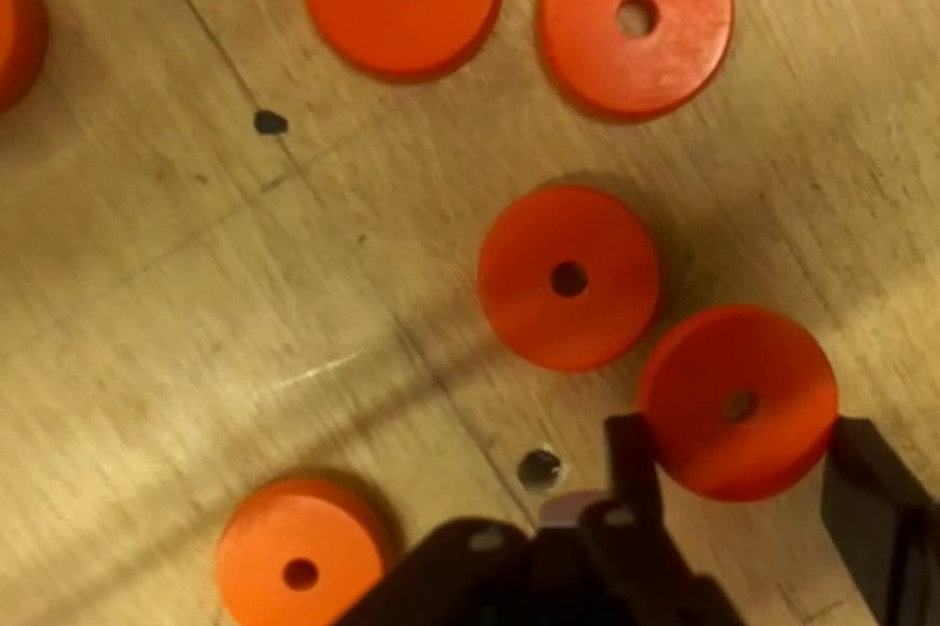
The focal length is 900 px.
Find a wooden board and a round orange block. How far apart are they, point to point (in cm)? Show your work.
Wooden board: at (132, 299), depth ≈ 17.8 cm
Round orange block: at (738, 393), depth ≈ 16.7 cm
Difference in the image plane ≈ 12.0 cm
Depth difference = 17.8 - 16.7 = 1.1 cm
Distance = √(difference in the image plane² + depth difference²) = √(12.0² + 1.1²) = 12.1 cm
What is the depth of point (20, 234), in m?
0.175
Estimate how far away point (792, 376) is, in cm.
16.7
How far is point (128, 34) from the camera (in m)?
0.168
